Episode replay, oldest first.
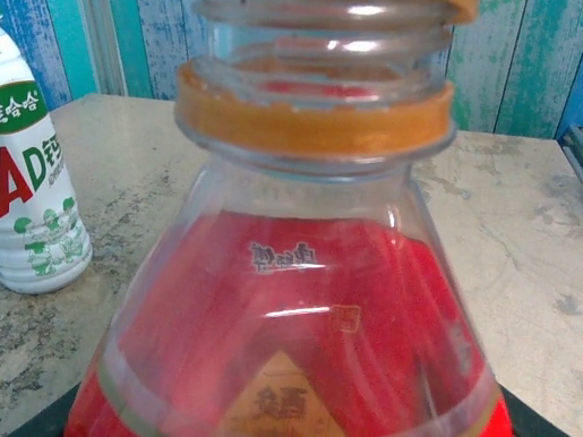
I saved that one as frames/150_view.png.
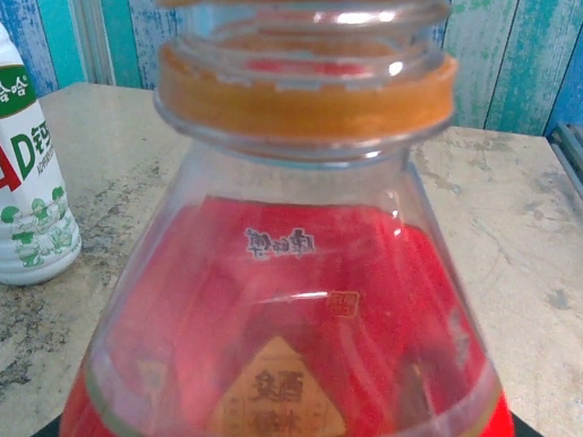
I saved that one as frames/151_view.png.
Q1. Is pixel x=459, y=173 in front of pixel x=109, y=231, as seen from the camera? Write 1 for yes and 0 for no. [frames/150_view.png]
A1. 0

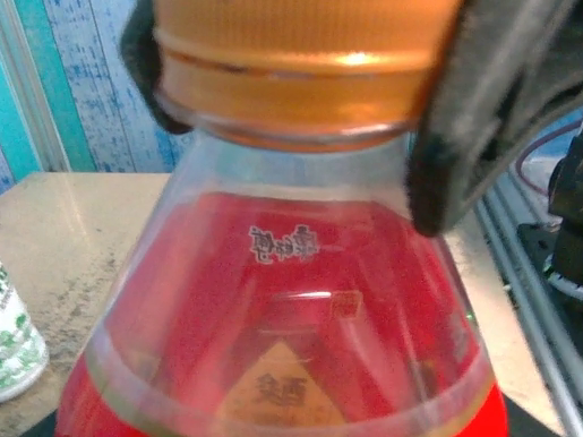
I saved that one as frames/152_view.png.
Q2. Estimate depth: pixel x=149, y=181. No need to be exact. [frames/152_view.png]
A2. 0.70 m

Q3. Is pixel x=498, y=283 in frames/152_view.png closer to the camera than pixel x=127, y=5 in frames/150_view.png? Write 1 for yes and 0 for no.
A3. 1

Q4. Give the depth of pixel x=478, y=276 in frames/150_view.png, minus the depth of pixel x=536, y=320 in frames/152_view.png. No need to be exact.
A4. -0.06 m

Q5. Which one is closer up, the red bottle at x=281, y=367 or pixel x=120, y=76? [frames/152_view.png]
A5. the red bottle at x=281, y=367

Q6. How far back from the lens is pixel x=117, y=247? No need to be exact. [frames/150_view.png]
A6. 0.37 m

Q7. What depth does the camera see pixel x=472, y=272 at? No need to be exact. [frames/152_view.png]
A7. 0.46 m

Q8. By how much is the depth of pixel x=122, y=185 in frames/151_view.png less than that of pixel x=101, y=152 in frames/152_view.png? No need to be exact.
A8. 0.36 m

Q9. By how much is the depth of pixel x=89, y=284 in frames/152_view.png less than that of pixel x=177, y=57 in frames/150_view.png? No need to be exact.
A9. 0.24 m

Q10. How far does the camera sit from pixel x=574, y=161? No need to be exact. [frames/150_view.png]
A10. 0.52 m

